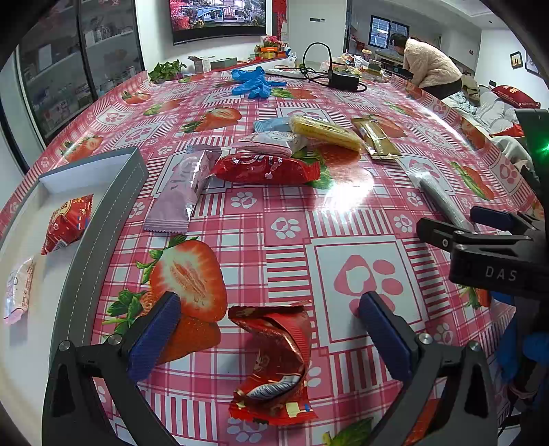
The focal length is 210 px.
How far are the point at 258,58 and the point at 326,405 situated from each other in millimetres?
3299

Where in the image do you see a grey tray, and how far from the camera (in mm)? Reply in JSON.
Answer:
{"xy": [102, 219], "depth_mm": 113}

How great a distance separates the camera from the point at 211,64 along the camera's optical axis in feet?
5.545

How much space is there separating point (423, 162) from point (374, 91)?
35.3 cm

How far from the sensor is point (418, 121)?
29.8 cm

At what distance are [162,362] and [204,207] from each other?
0.362 ft

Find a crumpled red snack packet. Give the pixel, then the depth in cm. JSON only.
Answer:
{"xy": [274, 363], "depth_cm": 7.6}

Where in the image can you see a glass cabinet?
(69,61)

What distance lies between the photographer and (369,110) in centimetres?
29.4

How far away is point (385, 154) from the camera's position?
188 mm

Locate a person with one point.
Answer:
(428, 65)

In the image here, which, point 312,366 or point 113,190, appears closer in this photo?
point 312,366

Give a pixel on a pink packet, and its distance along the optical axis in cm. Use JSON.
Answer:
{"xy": [181, 189], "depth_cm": 14.5}

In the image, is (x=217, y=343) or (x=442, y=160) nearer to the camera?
(x=217, y=343)

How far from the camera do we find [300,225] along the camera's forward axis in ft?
0.466

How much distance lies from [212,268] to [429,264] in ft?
0.497

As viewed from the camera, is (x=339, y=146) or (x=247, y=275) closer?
(x=247, y=275)

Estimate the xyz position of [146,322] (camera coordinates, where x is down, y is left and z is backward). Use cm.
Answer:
(3.8, 5.3, -7.4)

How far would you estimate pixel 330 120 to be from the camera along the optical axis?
252mm

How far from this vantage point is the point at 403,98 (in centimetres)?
38.5

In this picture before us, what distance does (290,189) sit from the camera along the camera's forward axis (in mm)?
163

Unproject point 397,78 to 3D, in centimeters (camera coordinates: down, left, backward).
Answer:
(-47.9, -39.4, -42.4)

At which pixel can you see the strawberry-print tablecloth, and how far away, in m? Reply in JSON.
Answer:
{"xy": [343, 219], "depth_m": 0.145}
